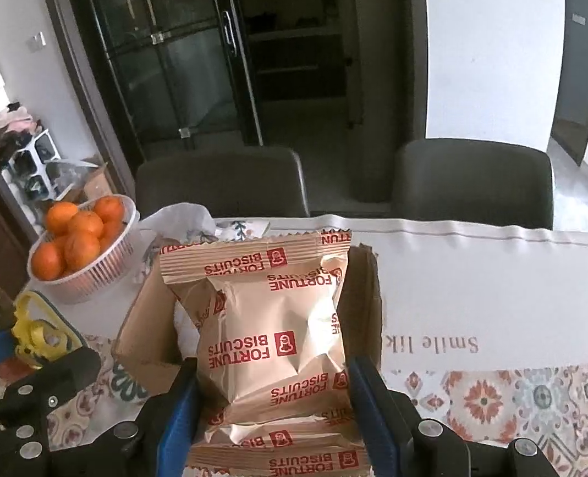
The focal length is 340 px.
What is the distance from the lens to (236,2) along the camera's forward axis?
45.01 inches

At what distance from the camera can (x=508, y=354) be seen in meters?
0.368

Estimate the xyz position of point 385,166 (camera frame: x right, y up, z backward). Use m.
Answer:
(0.471, 0.374, -1.677)

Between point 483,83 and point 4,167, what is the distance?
92.74 inches

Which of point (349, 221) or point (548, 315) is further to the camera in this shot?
point (349, 221)

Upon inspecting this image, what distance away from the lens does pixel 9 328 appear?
0.138m

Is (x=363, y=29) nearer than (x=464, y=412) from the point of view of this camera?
No

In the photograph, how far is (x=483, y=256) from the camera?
50.5 cm

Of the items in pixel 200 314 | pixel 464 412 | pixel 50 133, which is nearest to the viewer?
pixel 200 314

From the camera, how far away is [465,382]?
0.352 meters

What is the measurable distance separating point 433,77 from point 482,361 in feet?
3.684

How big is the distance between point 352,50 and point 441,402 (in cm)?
144.6

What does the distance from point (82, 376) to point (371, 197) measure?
179.6 centimetres

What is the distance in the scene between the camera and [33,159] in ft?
4.489

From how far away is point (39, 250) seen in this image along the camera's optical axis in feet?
1.548

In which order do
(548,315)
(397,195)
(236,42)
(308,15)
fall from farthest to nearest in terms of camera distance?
(308,15), (236,42), (397,195), (548,315)

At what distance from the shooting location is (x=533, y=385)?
32.6 centimetres

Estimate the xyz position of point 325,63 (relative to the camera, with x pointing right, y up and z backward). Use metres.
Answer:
(0.297, 1.593, -2.777)

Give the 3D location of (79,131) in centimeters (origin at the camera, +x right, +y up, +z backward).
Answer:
(-111.5, 60.2, -147.5)

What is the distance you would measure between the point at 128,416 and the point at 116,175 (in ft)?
5.240

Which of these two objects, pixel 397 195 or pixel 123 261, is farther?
pixel 397 195

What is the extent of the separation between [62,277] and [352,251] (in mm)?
491

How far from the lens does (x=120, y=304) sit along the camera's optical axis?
1.691 feet
